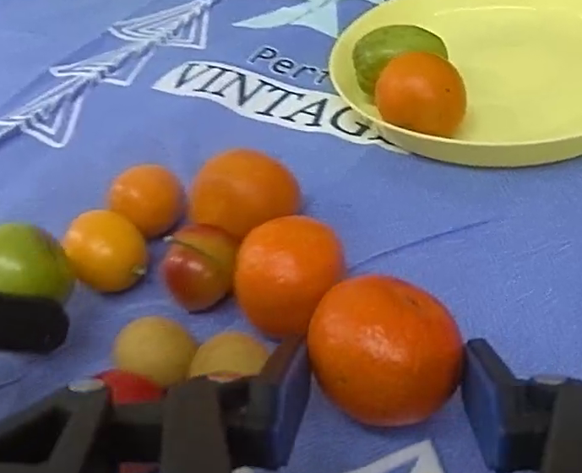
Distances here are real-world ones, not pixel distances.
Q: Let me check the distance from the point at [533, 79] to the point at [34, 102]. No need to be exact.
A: 12 in
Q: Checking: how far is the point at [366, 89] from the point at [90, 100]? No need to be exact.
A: 7 in
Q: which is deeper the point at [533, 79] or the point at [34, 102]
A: the point at [34, 102]
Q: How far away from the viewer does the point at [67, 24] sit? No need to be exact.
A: 20 in
